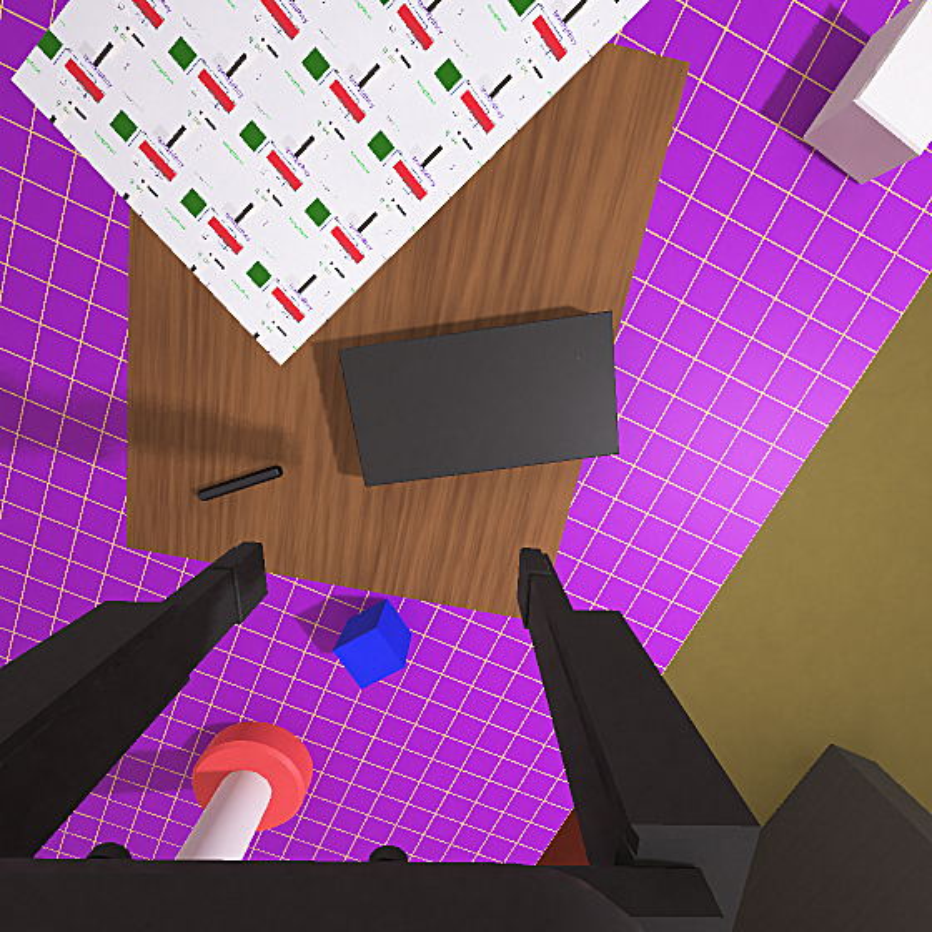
**Question:** How far forward is the block located at (882, 100), measured from the fingertips along where the gripper points? In cm, please.
**Answer:** 9.7

**Question:** distance left right from fingers to the sheet of paper located at (300, 125)? In cm, please. Count left as positive.
**Answer:** 6.8

**Question:** Where along the depth axis is the cube located at (373, 644), counting from the camera? In cm, please.
**Answer:** 25.8

